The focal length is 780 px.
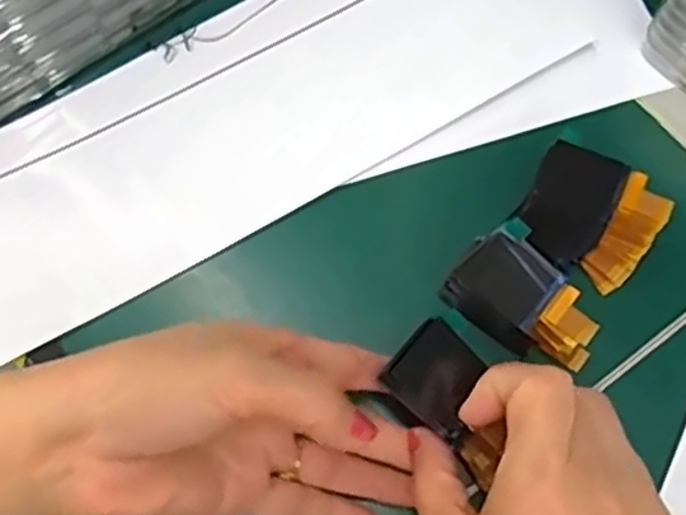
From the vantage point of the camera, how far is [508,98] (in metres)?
0.37

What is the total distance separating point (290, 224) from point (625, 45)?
189 millimetres

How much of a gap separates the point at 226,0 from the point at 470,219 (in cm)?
16.9

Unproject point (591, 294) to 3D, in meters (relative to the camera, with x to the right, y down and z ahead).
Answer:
(0.109, 0.016, 0.343)

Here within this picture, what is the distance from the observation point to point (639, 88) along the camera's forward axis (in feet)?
1.24

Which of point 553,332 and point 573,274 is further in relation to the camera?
point 573,274

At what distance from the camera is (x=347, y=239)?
355 mm

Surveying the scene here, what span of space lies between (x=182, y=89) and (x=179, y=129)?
0.069ft

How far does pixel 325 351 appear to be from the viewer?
29.1cm

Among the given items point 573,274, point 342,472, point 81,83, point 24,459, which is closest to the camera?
point 24,459

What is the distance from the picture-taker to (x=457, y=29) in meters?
0.39

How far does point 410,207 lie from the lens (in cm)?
35.7

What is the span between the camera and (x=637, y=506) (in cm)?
25.4

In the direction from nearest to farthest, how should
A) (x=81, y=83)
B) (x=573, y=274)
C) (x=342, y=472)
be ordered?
1. (x=342, y=472)
2. (x=573, y=274)
3. (x=81, y=83)

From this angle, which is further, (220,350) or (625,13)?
(625,13)

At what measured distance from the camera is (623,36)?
0.39m

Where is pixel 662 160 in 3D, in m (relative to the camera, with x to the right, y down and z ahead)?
(0.149, -0.045, 0.366)

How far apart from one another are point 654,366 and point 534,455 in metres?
0.12

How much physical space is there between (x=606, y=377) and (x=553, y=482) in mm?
105

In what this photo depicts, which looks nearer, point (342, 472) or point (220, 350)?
point (220, 350)

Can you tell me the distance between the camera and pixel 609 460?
25.9cm

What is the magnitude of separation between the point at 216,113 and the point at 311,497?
18.6cm

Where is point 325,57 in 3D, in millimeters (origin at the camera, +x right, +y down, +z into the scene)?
(-9, -99, 388)
